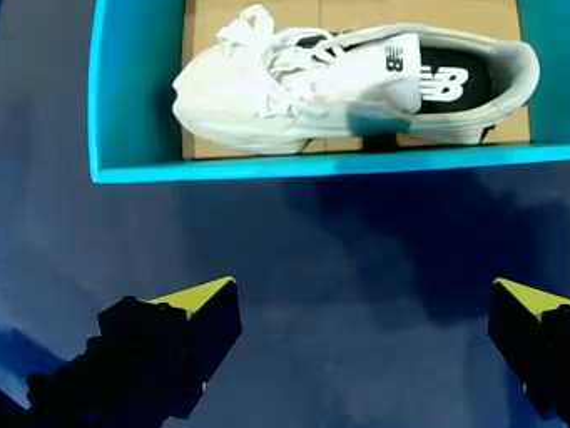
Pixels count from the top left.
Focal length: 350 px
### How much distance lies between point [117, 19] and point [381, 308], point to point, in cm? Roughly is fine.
roughly 35 cm

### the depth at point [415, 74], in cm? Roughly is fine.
roughly 19 cm

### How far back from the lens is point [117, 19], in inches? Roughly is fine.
roughly 8 in

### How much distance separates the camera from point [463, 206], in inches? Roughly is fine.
roughly 12 in

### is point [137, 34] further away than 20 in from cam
no

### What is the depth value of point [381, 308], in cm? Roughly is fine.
roughly 35 cm

